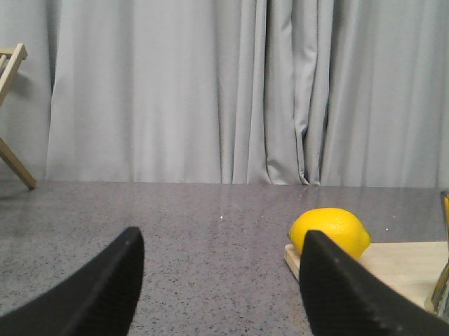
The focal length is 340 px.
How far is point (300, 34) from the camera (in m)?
0.741
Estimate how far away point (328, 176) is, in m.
0.812
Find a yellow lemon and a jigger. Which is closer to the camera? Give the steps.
Yellow lemon: pixel (339, 223), depth ~ 39.2 cm
Jigger: pixel (437, 302), depth ~ 33.7 cm
Comparison: 33.7 < 39.2
Closer: jigger
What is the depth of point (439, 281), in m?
0.339
